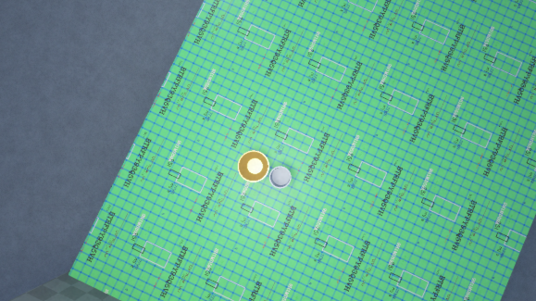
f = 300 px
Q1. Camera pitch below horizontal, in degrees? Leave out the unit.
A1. 85

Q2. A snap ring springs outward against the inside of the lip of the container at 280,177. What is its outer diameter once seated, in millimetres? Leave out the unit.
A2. 55

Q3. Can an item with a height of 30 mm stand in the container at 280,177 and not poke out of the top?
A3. Yes

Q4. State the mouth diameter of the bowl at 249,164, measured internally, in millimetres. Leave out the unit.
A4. 83

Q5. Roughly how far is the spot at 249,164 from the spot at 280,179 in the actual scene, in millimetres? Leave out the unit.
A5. 101

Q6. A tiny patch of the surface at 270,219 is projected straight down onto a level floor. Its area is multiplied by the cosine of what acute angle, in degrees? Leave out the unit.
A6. 0

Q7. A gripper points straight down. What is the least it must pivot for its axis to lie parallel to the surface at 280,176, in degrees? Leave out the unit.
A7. 90

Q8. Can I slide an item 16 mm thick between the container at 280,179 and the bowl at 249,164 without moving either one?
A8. No

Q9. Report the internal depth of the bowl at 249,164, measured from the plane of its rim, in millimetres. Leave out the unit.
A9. 32

